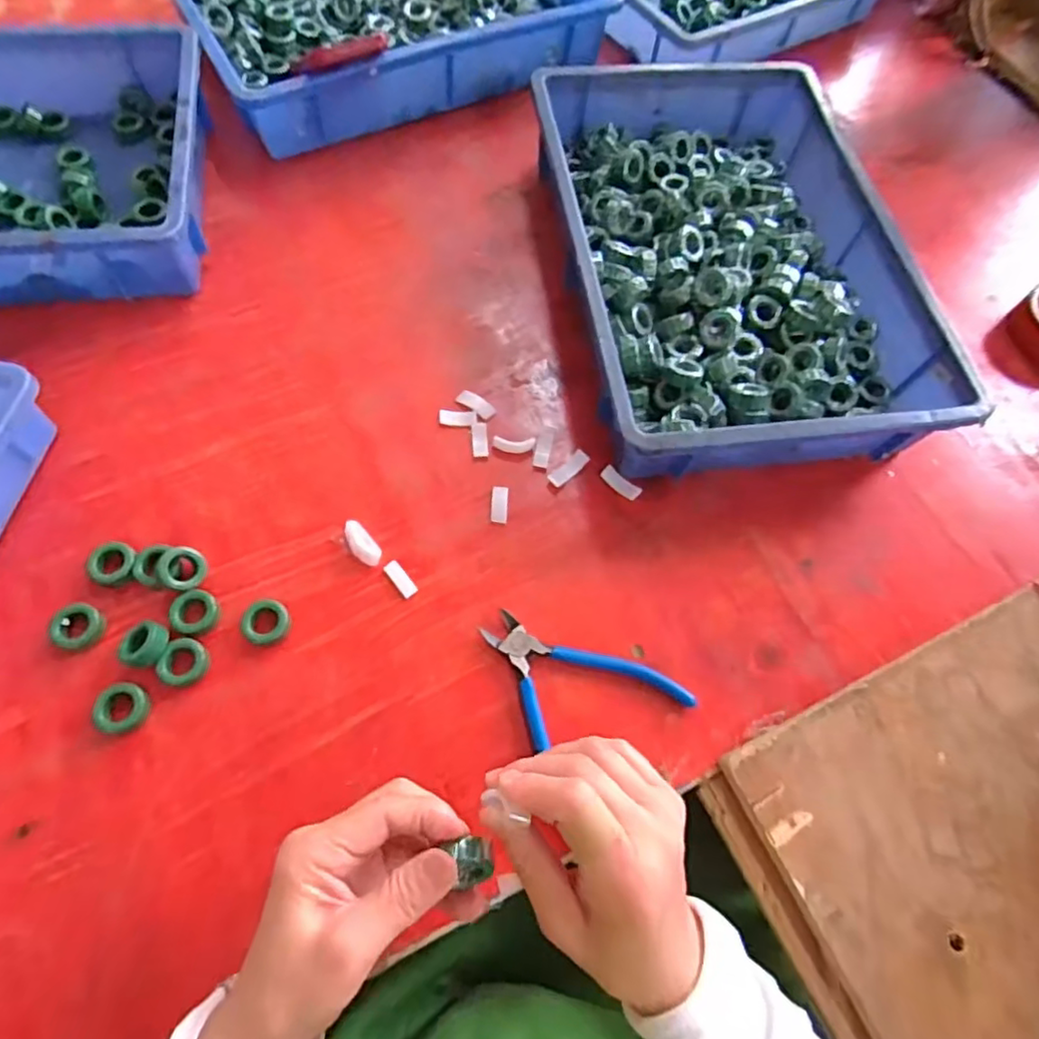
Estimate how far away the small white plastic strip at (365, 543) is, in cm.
46.8
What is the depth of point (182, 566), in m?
0.44
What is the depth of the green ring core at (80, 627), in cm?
42.8
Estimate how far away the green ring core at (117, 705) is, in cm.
40.5
